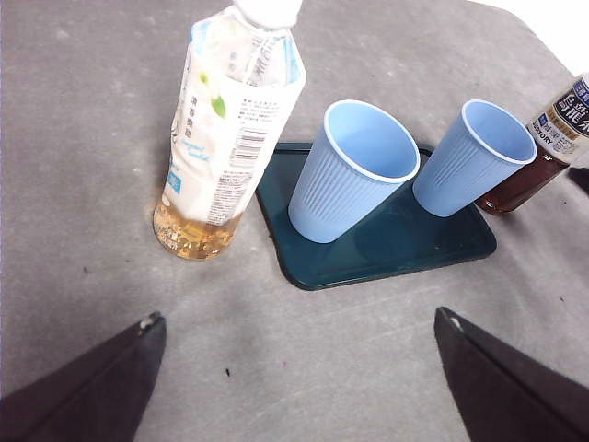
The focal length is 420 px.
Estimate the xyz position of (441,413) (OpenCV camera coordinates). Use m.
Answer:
(0.112, 0.154, 0.337)

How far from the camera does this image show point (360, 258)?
1.286ft

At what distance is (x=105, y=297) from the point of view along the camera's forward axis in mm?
289

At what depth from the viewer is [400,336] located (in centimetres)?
36.4

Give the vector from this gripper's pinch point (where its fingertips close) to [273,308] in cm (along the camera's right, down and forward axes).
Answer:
(-2.3, 4.0, 21.1)

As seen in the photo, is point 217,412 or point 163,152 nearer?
point 217,412

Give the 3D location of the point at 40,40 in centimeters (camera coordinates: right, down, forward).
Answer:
(-24.7, -17.1, 39.6)

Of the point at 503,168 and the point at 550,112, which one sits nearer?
the point at 503,168

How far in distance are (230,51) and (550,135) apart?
14.03 inches

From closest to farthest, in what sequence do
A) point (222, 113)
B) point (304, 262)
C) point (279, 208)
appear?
point (222, 113)
point (304, 262)
point (279, 208)

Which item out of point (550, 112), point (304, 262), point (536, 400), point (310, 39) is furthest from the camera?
point (310, 39)

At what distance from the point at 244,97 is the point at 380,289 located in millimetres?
239

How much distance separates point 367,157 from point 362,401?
20.1cm

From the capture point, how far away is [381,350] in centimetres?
34.9

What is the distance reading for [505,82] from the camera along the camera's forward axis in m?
0.75

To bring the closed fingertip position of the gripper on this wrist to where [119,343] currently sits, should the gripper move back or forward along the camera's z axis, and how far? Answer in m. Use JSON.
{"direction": "back", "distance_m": 0.023}

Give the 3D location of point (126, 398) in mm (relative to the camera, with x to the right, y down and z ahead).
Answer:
(-41, 42, 100)

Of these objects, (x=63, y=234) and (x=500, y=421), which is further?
(x=63, y=234)

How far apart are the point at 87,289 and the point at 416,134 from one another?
428mm

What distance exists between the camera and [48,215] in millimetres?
306

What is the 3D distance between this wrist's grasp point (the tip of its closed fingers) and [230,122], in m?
0.13

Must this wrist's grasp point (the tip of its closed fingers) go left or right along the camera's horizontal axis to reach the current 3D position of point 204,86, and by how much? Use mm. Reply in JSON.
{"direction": "left", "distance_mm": 49}

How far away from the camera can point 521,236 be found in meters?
0.51

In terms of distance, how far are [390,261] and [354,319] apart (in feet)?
0.26

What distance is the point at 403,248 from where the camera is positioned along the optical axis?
0.42 m

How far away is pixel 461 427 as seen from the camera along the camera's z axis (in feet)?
1.11

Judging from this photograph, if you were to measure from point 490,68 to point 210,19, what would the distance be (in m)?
0.69
